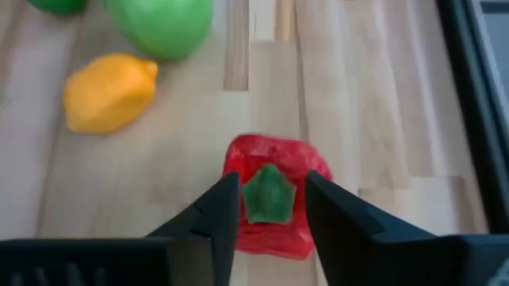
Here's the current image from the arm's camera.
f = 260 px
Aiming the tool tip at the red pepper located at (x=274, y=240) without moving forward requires 0.0 in left and 1.1 in down.
